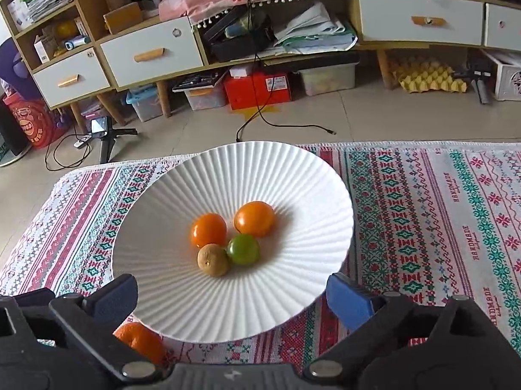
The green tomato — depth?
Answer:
10.1 inches
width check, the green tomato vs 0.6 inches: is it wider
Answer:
yep
